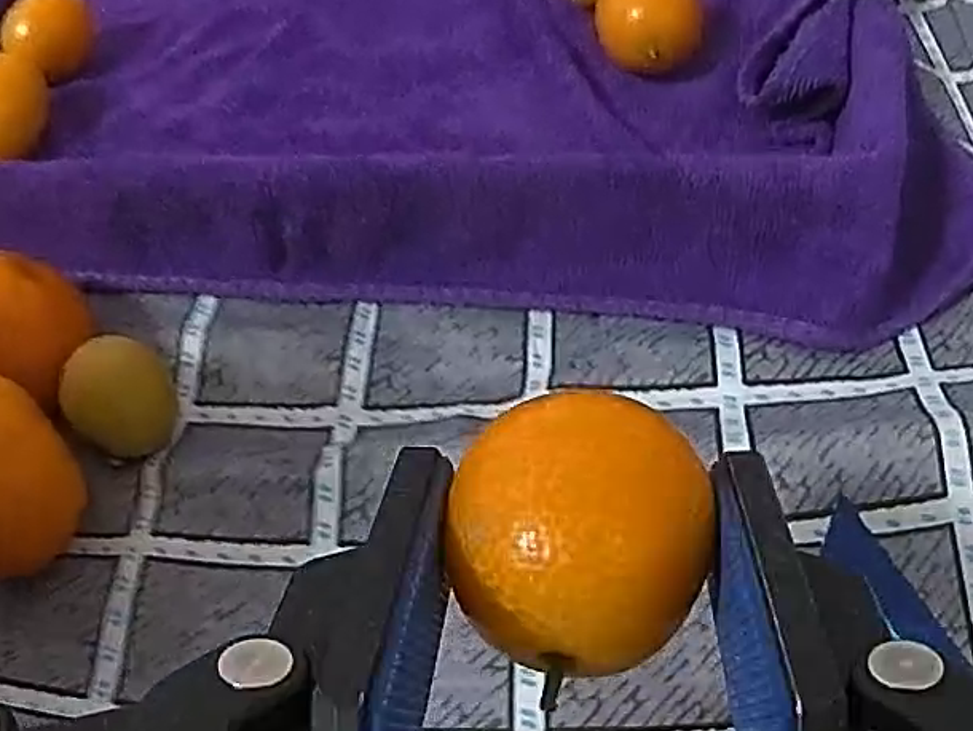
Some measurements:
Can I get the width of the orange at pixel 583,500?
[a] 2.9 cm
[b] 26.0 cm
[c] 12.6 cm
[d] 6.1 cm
a
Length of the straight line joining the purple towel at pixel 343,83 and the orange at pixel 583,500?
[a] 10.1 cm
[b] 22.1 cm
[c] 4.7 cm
b
